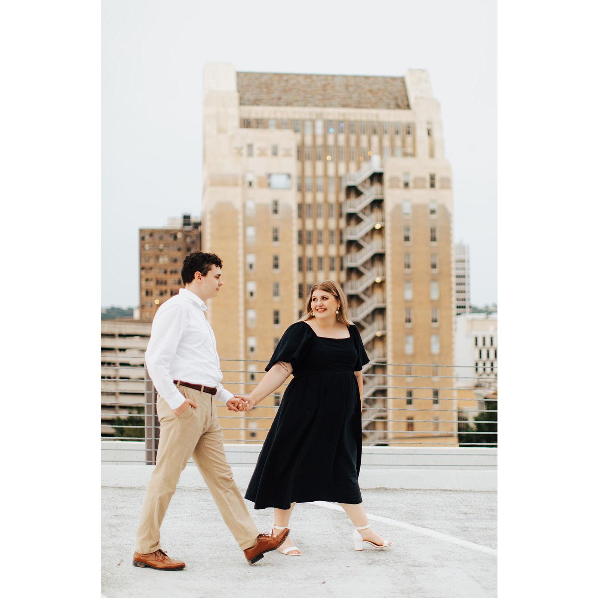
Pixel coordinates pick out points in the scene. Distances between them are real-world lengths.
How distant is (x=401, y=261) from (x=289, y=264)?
11.9 metres

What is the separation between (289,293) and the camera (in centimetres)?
7444

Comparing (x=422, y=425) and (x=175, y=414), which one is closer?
(x=175, y=414)

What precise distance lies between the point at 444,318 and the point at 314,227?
16989 mm

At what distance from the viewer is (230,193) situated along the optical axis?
74438 millimetres

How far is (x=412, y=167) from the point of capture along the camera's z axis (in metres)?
76.8

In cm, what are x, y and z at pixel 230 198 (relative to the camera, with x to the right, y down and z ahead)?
(-708, -1040, 7438)

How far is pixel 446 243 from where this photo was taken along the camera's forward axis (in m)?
77.4

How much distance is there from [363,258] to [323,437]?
72.8 meters

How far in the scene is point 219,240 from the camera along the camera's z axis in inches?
2894

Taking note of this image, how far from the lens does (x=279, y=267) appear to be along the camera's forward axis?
2931 inches

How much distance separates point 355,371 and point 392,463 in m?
2.26

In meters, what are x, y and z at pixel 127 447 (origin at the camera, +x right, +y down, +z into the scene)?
(-1.48, 1.29, 6.24)

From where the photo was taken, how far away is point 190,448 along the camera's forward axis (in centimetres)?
354

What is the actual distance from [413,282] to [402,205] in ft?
27.0

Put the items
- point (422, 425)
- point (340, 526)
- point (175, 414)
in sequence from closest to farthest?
point (175, 414) < point (340, 526) < point (422, 425)

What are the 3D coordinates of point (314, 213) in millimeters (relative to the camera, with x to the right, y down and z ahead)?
(1733, -9317, 78625)

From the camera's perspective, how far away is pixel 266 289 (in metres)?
74.1

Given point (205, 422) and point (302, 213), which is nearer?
point (205, 422)

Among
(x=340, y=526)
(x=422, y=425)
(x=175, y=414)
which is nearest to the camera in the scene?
(x=175, y=414)

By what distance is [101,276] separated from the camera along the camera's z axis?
10.5 feet

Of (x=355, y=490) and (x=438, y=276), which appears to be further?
(x=438, y=276)

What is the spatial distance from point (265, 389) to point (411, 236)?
2898 inches
